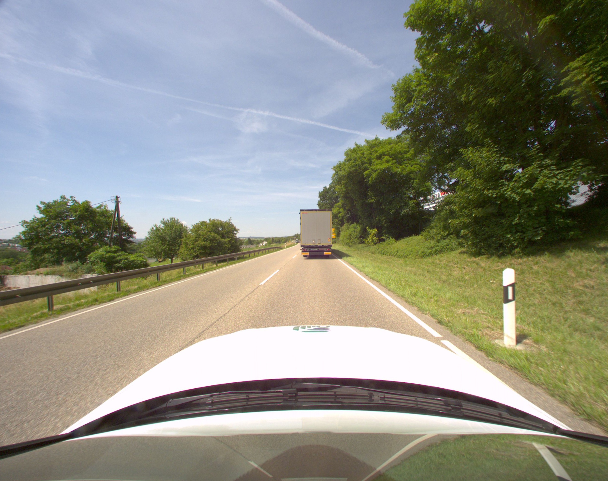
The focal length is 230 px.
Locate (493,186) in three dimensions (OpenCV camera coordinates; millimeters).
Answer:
(8366, -2351, 10296)

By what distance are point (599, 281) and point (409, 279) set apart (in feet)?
15.6

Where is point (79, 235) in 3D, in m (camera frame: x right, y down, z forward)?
(-22.82, -0.36, 22.71)

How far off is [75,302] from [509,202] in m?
16.7

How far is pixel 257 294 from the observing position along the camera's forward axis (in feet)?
21.4

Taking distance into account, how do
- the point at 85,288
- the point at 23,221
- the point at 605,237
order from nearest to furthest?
the point at 85,288 → the point at 605,237 → the point at 23,221

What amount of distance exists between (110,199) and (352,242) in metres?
31.3

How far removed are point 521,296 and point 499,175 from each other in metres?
6.35

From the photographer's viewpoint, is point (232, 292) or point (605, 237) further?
point (605, 237)

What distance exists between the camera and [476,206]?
12.0 m

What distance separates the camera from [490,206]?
10791 millimetres

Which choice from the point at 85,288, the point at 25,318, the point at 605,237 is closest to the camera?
the point at 25,318

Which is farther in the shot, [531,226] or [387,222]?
[387,222]

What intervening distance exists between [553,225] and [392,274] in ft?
23.4

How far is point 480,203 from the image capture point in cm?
1169

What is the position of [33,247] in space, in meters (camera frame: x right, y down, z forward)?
(-27.59, 0.82, 22.88)

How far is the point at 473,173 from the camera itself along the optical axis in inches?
424

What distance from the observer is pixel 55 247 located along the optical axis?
2260 cm

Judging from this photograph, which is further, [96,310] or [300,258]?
[300,258]

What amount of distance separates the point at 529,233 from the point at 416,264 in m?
5.21

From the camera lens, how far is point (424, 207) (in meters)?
25.9

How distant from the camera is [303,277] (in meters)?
9.34

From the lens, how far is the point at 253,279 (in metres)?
9.32
